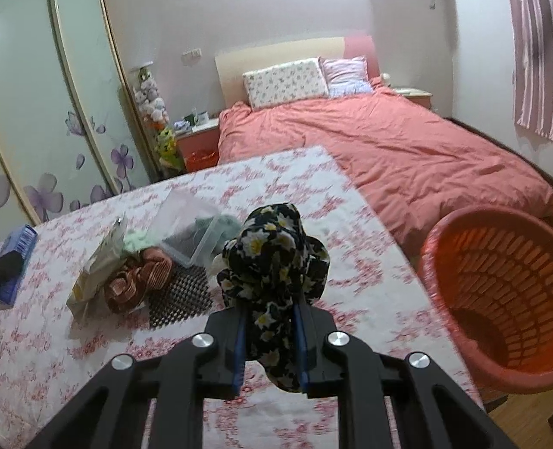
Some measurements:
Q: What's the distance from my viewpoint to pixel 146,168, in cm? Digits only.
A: 229.0
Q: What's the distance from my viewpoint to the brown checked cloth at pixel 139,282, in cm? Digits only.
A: 25.1
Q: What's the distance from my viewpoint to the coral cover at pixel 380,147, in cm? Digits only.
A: 112.1
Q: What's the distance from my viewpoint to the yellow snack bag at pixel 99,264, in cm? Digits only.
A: 24.0
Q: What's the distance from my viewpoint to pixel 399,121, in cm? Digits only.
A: 135.9
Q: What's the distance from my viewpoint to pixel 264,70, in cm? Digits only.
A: 195.7
